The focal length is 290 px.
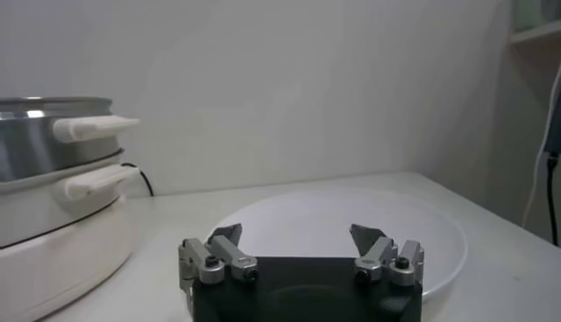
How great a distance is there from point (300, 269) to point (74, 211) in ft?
0.915

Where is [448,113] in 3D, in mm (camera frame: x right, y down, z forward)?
(391, -116, 678)

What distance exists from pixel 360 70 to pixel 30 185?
606mm

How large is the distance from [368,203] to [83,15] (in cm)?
70.1

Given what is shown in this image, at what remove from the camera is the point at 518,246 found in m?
0.343

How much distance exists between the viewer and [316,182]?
2.253ft

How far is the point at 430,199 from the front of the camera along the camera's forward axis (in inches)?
19.93

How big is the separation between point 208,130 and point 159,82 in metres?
0.151

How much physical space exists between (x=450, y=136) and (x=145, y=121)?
722 millimetres

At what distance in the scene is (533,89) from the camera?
67.4 centimetres

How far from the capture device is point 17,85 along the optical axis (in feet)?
2.132

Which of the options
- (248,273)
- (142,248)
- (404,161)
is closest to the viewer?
(248,273)

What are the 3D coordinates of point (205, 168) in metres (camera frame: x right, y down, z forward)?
(-0.187, 0.015, 0.687)

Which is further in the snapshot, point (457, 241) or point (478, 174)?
point (478, 174)

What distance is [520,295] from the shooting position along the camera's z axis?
0.266 meters

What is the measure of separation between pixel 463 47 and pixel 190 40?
61.1cm

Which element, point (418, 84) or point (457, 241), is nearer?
point (457, 241)

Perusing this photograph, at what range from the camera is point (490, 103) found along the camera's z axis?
0.676 meters

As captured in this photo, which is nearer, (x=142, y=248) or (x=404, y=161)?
(x=142, y=248)

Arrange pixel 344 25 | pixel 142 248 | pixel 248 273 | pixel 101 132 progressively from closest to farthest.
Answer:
pixel 248 273
pixel 101 132
pixel 142 248
pixel 344 25

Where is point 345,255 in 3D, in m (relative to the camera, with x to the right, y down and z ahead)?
(0.078, 0.116, 0.359)

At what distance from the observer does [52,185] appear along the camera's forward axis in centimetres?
28.1

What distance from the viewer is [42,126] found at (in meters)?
0.274
